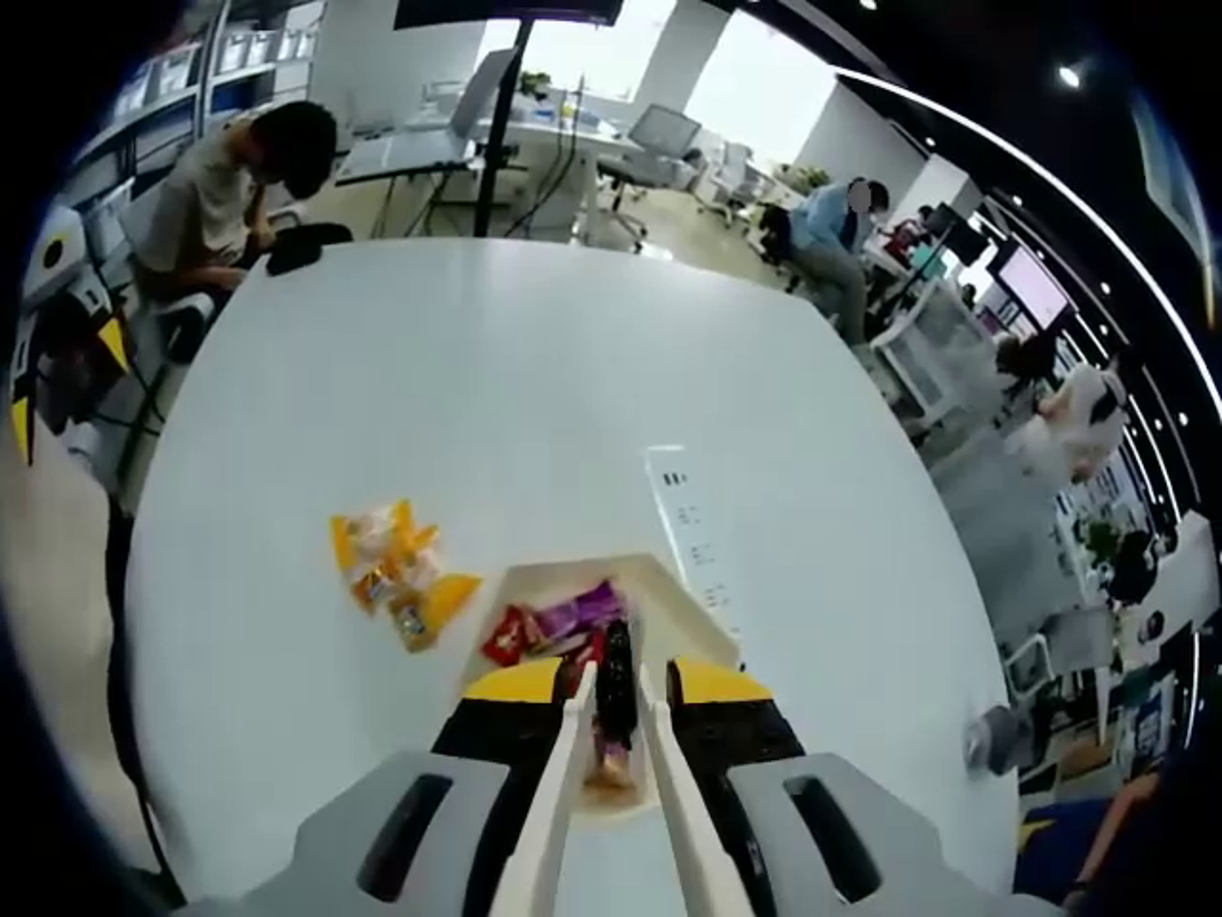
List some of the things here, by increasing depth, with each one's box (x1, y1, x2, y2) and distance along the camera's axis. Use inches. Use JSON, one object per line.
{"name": "red candy wrapper", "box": [481, 606, 527, 667], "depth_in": 10.0}
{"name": "purple candy wrapper", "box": [533, 581, 624, 644], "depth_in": 11.4}
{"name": "white power strip", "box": [643, 445, 741, 640], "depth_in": 14.9}
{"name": "white office chair", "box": [598, 105, 701, 254], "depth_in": 78.2}
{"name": "green potted plant", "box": [773, 164, 831, 197], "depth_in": 108.5}
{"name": "white office chair", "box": [701, 141, 756, 227], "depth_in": 125.1}

